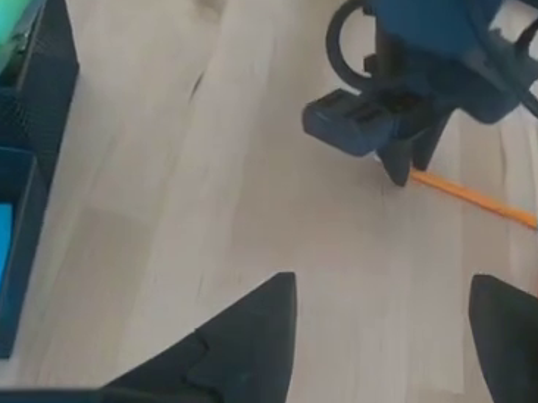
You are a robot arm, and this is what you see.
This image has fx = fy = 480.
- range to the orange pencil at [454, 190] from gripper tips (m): 0.330
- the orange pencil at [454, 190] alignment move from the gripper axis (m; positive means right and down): [0.093, 0.060]
